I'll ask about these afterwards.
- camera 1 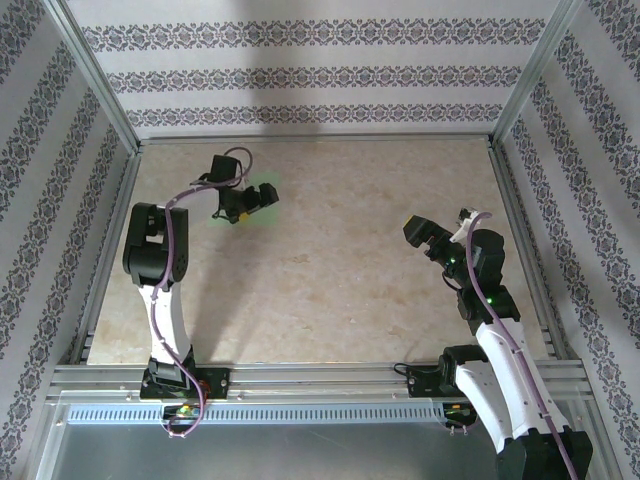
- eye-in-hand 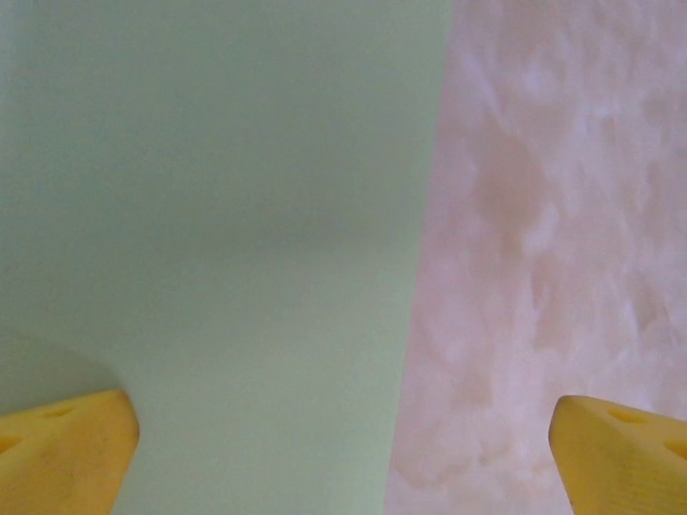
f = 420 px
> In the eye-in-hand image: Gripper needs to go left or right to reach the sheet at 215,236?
Left
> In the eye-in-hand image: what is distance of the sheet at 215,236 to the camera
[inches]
3.9 inches
